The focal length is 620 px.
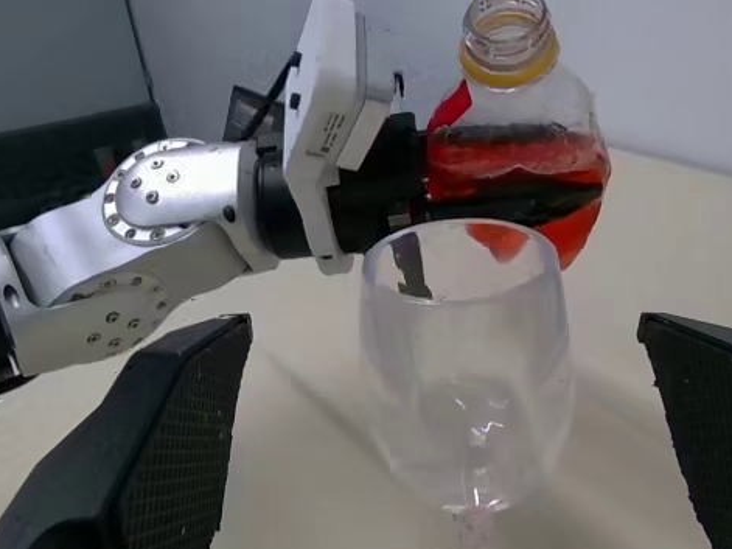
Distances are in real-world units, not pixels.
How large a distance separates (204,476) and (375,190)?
17.4 centimetres

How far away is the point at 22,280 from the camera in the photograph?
0.817ft

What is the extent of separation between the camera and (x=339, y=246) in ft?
0.845

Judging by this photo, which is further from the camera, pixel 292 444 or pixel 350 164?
pixel 292 444

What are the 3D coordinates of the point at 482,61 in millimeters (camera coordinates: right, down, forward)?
(40, -73, 209)

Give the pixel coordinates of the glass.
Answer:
(467,338)

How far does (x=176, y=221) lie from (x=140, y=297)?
0.037m

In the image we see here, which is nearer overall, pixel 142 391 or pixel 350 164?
pixel 142 391

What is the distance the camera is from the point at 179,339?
8.7cm

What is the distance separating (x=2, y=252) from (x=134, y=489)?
0.738 ft

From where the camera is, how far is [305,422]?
366 millimetres

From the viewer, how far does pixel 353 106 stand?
7.73 inches

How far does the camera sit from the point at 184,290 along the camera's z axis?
0.269 metres

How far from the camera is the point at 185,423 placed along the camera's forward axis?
7.2 cm

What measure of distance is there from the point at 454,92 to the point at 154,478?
7.42 inches

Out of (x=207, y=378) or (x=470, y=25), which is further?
(x=470, y=25)

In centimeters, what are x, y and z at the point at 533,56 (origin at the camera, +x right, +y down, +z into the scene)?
(5.7, -7.4, 20.4)

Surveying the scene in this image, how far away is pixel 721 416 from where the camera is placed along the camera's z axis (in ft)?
0.256
